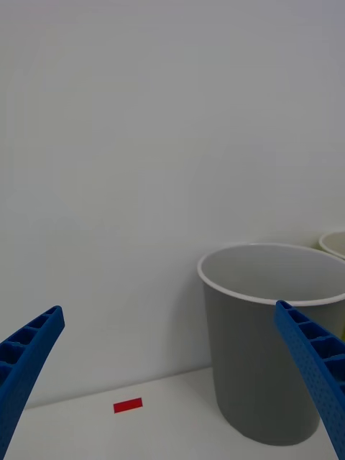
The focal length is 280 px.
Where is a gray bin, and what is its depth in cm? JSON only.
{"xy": [267, 338], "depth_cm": 32.0}
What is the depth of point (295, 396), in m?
0.347
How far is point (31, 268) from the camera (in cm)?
41.0
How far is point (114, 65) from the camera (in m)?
0.374
